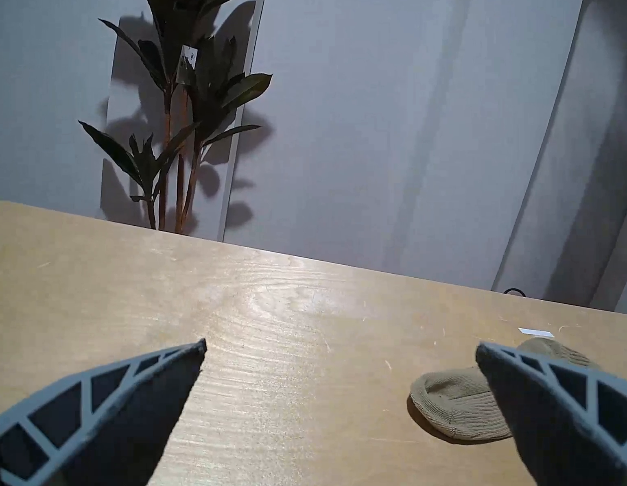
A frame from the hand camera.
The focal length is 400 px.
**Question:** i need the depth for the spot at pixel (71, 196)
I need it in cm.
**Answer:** Roughly 176 centimeters from the viewpoint.

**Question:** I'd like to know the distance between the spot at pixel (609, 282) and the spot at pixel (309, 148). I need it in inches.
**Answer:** ~71 inches

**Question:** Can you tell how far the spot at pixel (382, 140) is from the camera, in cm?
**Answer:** Around 176 centimeters.

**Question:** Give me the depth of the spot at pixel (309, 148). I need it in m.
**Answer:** 1.76 meters from the camera.

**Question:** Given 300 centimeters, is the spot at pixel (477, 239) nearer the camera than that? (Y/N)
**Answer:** Y

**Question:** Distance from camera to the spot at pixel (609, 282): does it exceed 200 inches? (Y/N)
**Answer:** N

